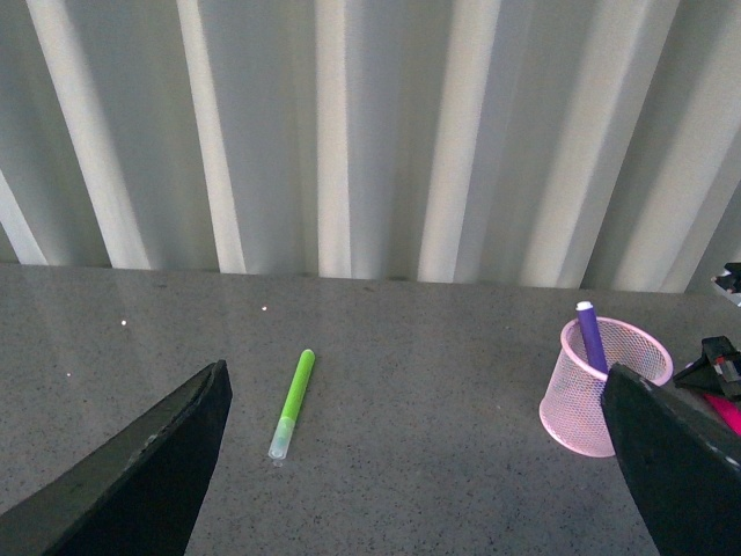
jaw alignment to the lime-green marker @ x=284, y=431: left: 3 inches, down: 10 inches
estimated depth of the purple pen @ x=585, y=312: 16 inches
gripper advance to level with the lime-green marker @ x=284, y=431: 8 inches
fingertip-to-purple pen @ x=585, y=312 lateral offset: right: 7 inches
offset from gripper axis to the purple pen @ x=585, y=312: right: 7 inches, down: 6 inches
